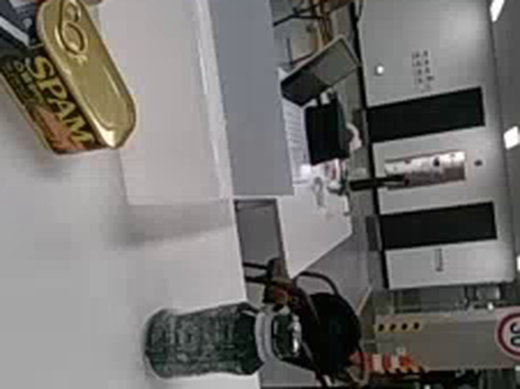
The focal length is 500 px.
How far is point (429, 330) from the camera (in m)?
7.27
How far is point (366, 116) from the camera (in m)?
7.64
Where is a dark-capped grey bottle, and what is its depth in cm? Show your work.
Location: (222, 339)
Endpoints: (145, 343), (299, 337)
Size in pixels = sqrt((299 - 145)^2 + (343 - 337)^2) = 154 px
True size ≈ 13.8 cm
Distance = focal length * true size / size in pixels = 500 * 13.8 / 154 = 44.8 cm
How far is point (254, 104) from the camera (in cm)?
67.5
